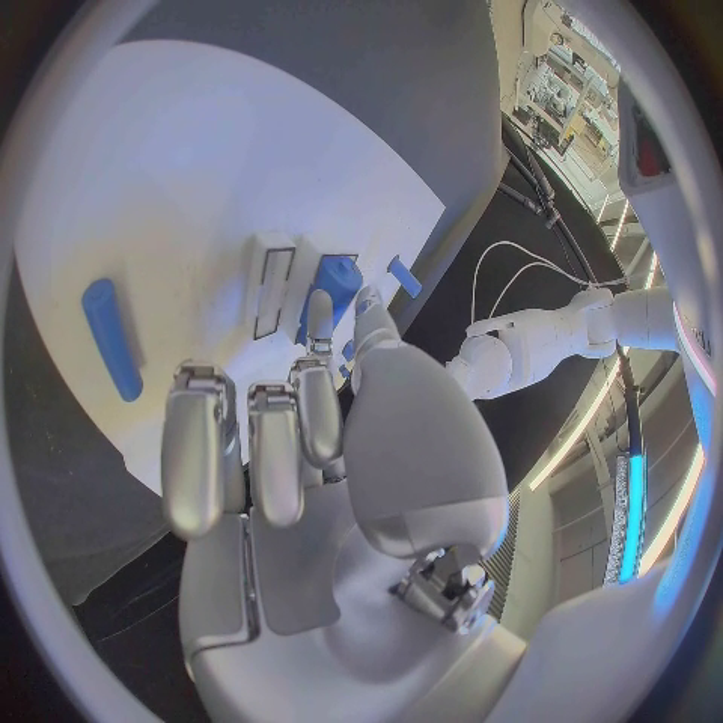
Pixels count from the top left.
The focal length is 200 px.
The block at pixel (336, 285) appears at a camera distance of 11.9 cm.
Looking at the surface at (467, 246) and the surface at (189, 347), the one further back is the surface at (467, 246).
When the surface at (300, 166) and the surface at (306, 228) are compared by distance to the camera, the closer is the surface at (300, 166).
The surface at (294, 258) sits 10.8 cm from the camera.
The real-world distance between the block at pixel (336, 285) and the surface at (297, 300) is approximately 2.9 cm.
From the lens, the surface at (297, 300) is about 12.9 cm away.
